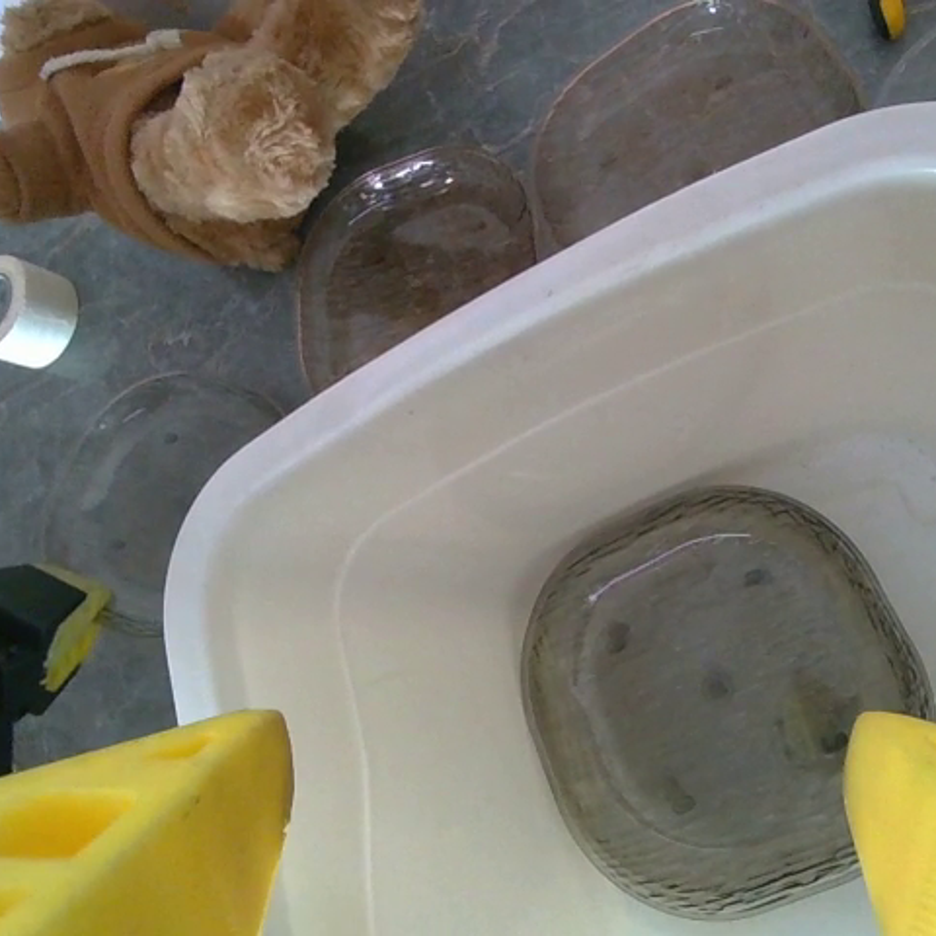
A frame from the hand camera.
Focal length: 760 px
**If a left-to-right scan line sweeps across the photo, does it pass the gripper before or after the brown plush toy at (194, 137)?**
After

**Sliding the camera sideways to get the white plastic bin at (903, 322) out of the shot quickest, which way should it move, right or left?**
Left

